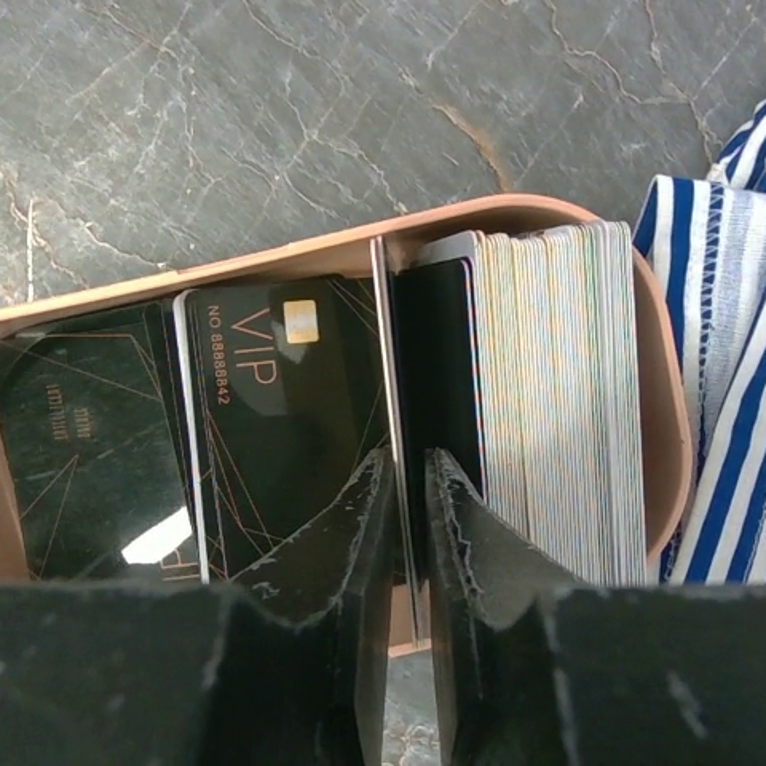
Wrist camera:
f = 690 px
Relative to the black VIP card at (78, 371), is the gripper positioned on the left or the right in this image?
right
Does forward motion of 2 centimetres put the gripper's fingertips on the far side of the point level with the black VIP card?
No
